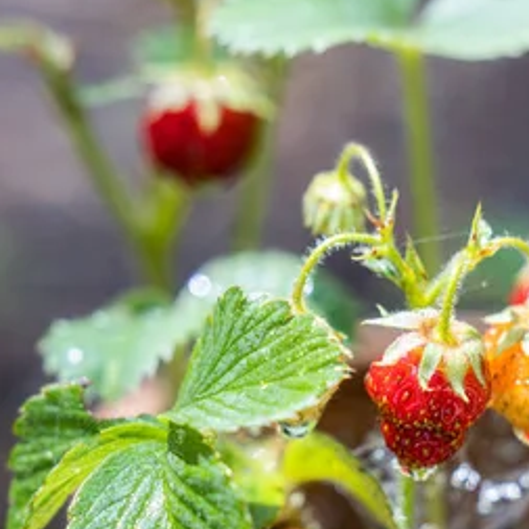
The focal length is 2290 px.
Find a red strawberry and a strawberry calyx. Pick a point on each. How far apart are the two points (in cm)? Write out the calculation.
Red strawberry: at (427, 389), depth ≈ 33.3 cm
Strawberry calyx: at (435, 348), depth ≈ 33.5 cm
Offset in the image plane ≈ 0.6 cm
Depth offset = 33.5 - 33.3 = 0.2 cm
Straight-line distance = √(offset in the image plane² + depth offset²) = √(0.6² + 0.2²) = 0.6 cm
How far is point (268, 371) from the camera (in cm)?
33.4
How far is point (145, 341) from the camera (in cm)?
41.7
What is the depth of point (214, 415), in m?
0.334
